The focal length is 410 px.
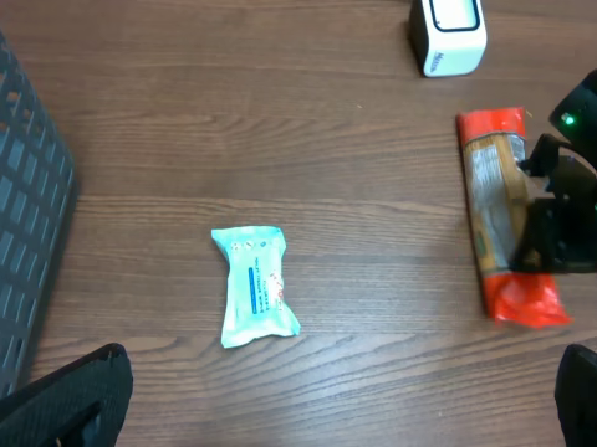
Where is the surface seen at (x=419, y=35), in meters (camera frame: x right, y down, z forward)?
(0.176, -0.273, 0.569)

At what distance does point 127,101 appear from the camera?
1.788ft

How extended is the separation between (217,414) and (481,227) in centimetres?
35.6

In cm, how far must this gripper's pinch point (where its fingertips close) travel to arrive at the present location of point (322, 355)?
34.5

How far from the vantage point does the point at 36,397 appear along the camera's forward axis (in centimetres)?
7.3

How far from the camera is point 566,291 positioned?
45.8cm

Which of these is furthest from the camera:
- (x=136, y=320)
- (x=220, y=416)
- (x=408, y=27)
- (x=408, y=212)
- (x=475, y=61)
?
(x=408, y=27)

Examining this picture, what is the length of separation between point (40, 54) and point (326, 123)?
39.3 centimetres

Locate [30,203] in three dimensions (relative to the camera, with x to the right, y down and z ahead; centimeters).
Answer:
(-23.0, -1.8, 37.0)

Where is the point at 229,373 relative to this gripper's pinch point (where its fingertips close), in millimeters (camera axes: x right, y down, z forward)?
(-77, 117, 320)

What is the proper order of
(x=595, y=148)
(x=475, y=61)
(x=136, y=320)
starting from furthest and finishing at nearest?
(x=475, y=61)
(x=136, y=320)
(x=595, y=148)

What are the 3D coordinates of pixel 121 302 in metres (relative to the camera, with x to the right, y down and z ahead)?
(-0.184, 0.083, 0.440)

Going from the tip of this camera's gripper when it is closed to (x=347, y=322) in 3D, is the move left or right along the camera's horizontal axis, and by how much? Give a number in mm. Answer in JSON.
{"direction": "right", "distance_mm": 46}

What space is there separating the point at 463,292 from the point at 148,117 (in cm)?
44.7

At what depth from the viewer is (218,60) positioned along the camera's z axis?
580mm

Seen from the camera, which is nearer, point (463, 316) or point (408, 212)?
point (463, 316)

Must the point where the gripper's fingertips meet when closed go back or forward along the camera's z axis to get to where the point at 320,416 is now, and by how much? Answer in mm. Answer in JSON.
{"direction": "forward", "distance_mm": 305}

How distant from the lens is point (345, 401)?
0.41m

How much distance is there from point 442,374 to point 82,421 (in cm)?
40.5

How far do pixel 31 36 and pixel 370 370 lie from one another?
2.037 ft

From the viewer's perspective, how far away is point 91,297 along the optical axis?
0.44 meters

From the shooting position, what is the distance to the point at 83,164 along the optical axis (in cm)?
50.5

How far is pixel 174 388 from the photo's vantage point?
408 millimetres

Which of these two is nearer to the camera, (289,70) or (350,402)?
(350,402)

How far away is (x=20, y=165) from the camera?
13.81 inches

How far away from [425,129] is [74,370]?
537mm

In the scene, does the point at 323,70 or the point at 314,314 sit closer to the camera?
the point at 314,314
